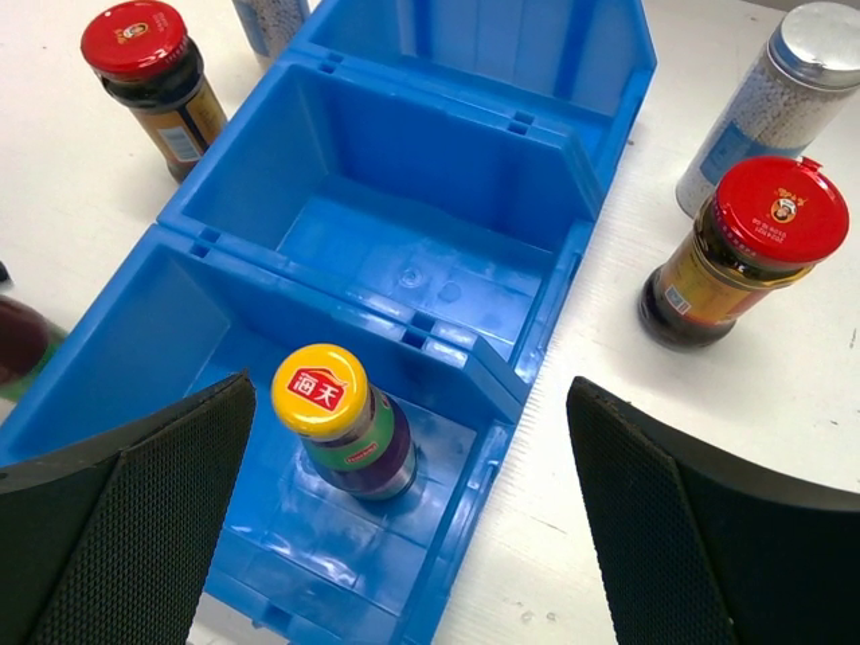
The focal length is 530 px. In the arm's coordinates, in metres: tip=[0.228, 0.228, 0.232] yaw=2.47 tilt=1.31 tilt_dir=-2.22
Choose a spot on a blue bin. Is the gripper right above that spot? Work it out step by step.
Blue bin: pixel (395, 202)
Spot straight below the gripper: (437, 489)
Gap right in the picture ~ -0.036 m
Gap up in the picture ~ 0.228 m
Picture right, in the arm's axes = (cos(yaw), sin(yaw)) = (cos(2.47), sin(2.47)) = (-0.783, 0.622)
Picture up, in the arm's axes = (-sin(yaw), cos(yaw)) = (-0.622, -0.783)
Move = gap right * picture right + gap up * picture up = -0.036 * (-0.783, 0.622) + 0.228 * (-0.622, -0.783) = (-0.114, -0.201) m
Target = tip + move = (0.228, 0.228) + (-0.114, -0.201) = (0.114, 0.027) m
Length of the move = sqrt((-0.114)**2 + (-0.201)**2) = 0.231 m
Lined up (within 0.02 m)? 0.231 >= 0.02, so no
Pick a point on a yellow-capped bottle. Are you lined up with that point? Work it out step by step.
Yellow-capped bottle: pixel (354, 430)
Spot straight below the gripper: (437, 489)
Gap right in the picture ~ -0.023 m
Gap up in the picture ~ -0.002 m
Picture right, in the arm's axes = (cos(yaw), sin(yaw)) = (cos(2.47), sin(2.47)) = (-0.783, 0.622)
Picture up, in the arm's axes = (-sin(yaw), cos(yaw)) = (-0.622, -0.783)
Move = gap right * picture right + gap up * picture up = -0.023 * (-0.783, 0.622) + (-0.002) * (-0.622, -0.783) = (0.019, -0.013) m
Target = tip + move = (0.228, 0.228) + (0.019, -0.013) = (0.247, 0.215) m
Length of the move = sqrt(0.019**2 + (-0.013)**2) = 0.023 m
Lined up (within 0.02 m)? 0.023 >= 0.02, so no
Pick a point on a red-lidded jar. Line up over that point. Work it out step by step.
Red-lidded jar: pixel (774, 218)
Spot straight below the gripper: (437, 489)
Gap right in the picture ~ 0.177 m
Gap up in the picture ~ 0.118 m
Picture right, in the arm's axes = (cos(yaw), sin(yaw)) = (cos(2.47), sin(2.47)) = (-0.783, 0.622)
Picture up, in the arm's axes = (-sin(yaw), cos(yaw)) = (-0.622, -0.783)
Move = gap right * picture right + gap up * picture up = 0.177 * (-0.783, 0.622) + 0.118 * (-0.622, -0.783) = (-0.212, 0.018) m
Target = tip + move = (0.228, 0.228) + (-0.212, 0.018) = (0.016, 0.246) m
Length of the move = sqrt((-0.212)**2 + 0.018**2) = 0.213 m
Lined up to begin with (within 0.02 m)? 0.213 >= 0.02, so no
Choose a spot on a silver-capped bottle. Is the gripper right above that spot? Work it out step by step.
Silver-capped bottle: pixel (804, 74)
Spot straight below the gripper: (437, 489)
Gap right in the picture ~ 0.210 m
Gap up in the picture ~ 0.208 m
Picture right, in the arm's axes = (cos(yaw), sin(yaw)) = (cos(2.47), sin(2.47)) = (-0.783, 0.622)
Picture up, in the arm's axes = (-sin(yaw), cos(yaw)) = (-0.622, -0.783)
Move = gap right * picture right + gap up * picture up = 0.210 * (-0.783, 0.622) + 0.208 * (-0.622, -0.783) = (-0.294, -0.032) m
Target = tip + move = (0.228, 0.228) + (-0.294, -0.032) = (-0.066, 0.196) m
Length of the move = sqrt((-0.294)**2 + (-0.032)**2) = 0.296 m
Lined up (within 0.02 m)? 0.296 >= 0.02, so no
